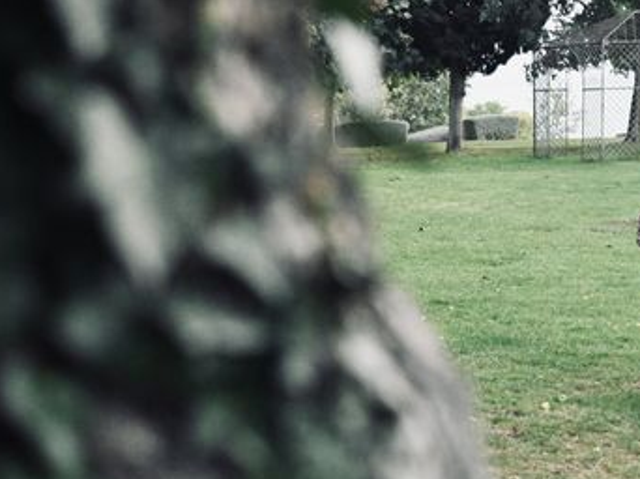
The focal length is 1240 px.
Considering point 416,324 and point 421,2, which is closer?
point 416,324

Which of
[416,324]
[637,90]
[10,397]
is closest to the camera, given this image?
[10,397]

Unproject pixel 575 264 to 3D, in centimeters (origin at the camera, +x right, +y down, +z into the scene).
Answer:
(275, 27, 1328)

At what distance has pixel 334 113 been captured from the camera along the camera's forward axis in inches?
41.5

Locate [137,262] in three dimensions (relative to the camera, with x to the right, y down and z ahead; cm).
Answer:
(-10, 1, 67)

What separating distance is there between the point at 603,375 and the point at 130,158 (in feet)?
26.2

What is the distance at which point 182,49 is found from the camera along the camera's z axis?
2.35 feet

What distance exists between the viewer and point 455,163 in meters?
30.6

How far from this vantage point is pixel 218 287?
2.33 ft

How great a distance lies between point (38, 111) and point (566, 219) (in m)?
17.4

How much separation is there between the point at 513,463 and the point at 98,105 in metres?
6.07

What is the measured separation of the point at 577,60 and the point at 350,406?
34.9 meters

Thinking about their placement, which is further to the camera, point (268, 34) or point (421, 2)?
point (421, 2)

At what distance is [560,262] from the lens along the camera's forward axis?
1342cm

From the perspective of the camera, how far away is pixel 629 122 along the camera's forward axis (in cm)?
3604

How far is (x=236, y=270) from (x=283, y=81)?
0.14 metres

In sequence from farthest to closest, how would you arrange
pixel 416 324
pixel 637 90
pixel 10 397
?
pixel 637 90
pixel 416 324
pixel 10 397

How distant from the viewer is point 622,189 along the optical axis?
22.3 m

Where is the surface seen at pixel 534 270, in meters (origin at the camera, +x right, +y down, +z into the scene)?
(2.25, 0.32, 12.97)

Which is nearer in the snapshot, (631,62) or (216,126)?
(216,126)

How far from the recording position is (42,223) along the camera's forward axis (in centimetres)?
66

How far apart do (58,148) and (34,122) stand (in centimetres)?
2

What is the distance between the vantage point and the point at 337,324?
30.9 inches
